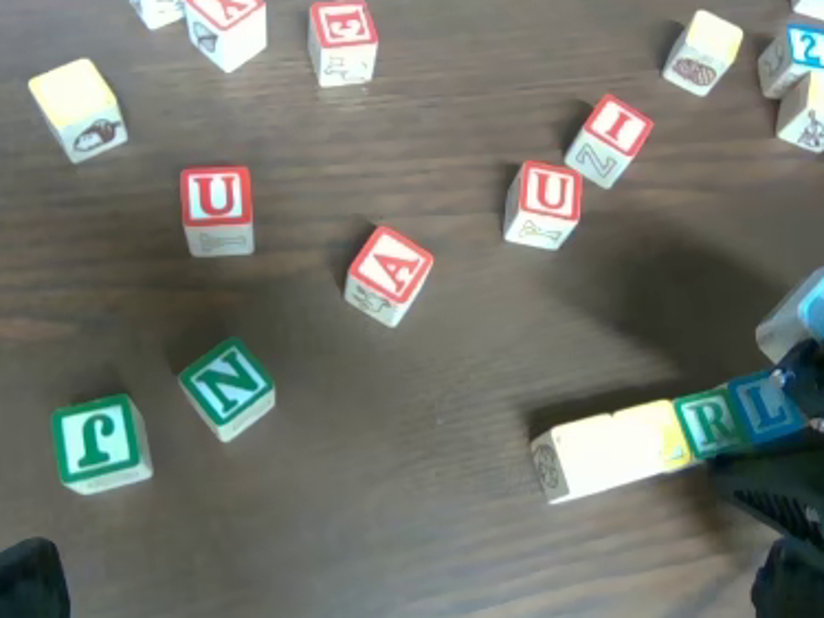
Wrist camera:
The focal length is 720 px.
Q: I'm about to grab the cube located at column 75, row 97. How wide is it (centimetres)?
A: Roughly 3.0 cm
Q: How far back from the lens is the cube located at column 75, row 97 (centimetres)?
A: Roughly 32.3 cm
